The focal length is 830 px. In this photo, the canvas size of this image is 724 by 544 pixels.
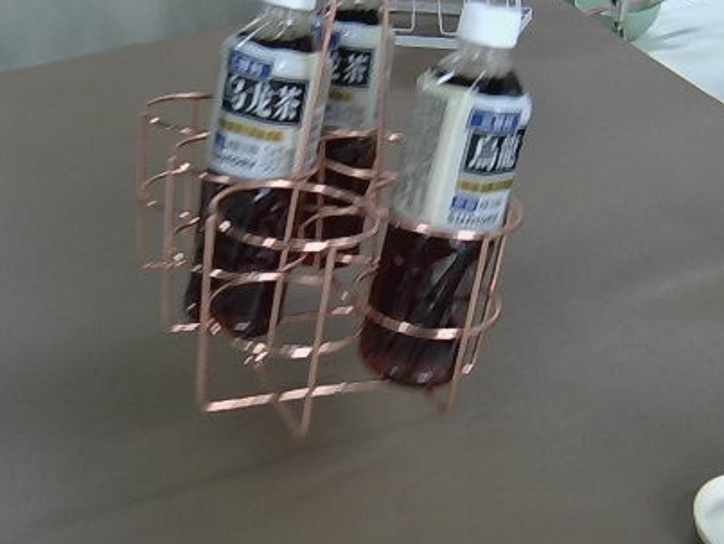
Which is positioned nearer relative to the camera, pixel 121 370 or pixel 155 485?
pixel 155 485

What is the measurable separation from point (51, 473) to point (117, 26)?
1.47 m

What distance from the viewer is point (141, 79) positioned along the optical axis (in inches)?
46.59

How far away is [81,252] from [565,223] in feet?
1.56

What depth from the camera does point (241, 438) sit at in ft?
1.97

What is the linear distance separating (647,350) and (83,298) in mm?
493

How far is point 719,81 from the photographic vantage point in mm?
1215

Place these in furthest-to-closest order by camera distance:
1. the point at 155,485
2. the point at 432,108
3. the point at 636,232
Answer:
the point at 636,232 → the point at 155,485 → the point at 432,108

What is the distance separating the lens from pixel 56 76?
4.044ft

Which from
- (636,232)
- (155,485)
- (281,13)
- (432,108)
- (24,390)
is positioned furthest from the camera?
(636,232)

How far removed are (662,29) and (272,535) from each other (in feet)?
3.85

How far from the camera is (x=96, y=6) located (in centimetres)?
181.8

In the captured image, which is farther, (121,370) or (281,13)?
(121,370)

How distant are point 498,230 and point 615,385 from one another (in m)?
0.26

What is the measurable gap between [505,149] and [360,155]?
0.12m

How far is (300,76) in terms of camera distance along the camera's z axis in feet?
1.37

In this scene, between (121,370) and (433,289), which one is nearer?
(433,289)

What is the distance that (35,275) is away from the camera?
802mm

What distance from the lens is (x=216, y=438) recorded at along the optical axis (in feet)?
1.98

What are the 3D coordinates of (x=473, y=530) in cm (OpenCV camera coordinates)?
(7.0, 16.3, 51.9)

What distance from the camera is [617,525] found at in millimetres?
512

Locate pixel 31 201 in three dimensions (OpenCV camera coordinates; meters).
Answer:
(-0.370, -0.079, 0.924)

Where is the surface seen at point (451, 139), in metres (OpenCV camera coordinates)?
(0.041, -0.061, 0.388)
